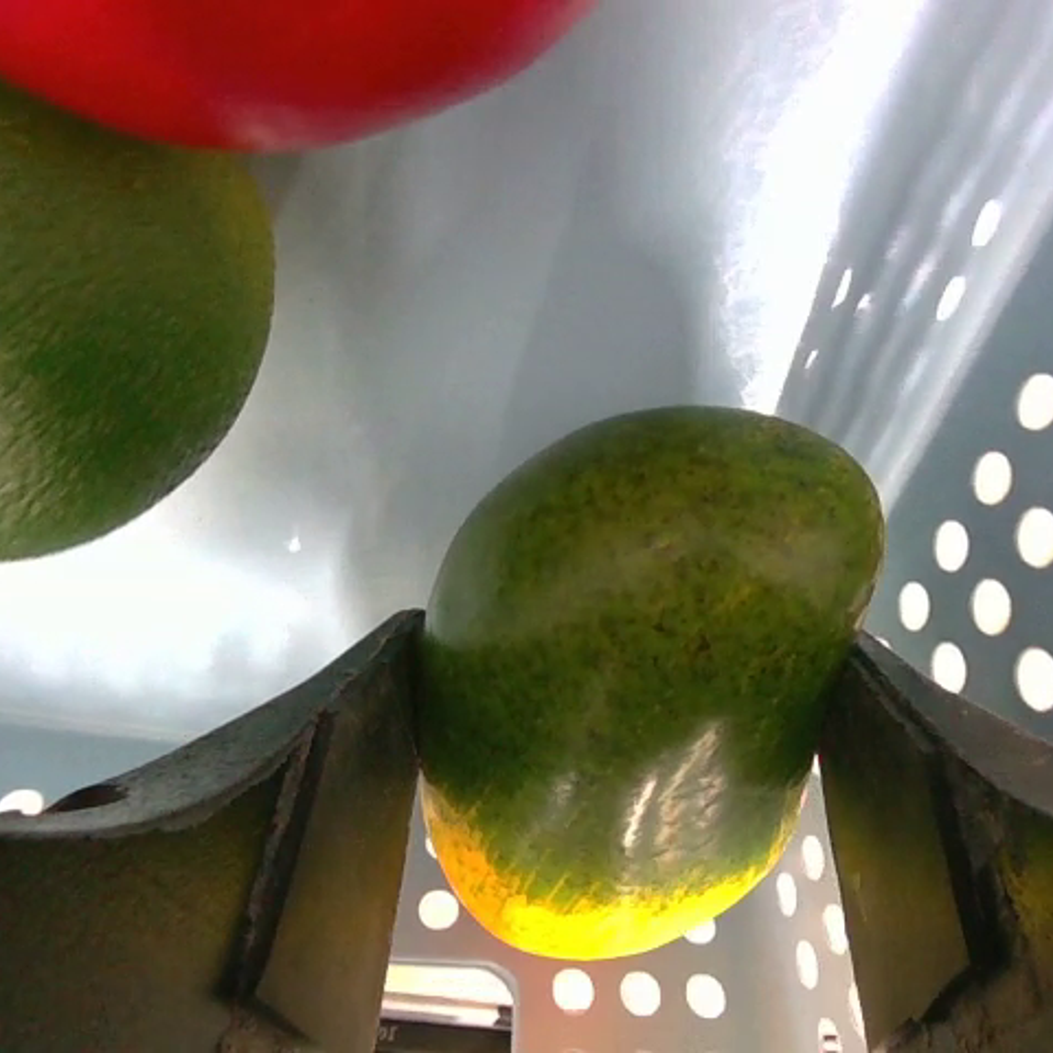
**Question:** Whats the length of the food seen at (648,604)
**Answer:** 0.081 m

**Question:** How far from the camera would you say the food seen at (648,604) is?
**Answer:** 0.105 m

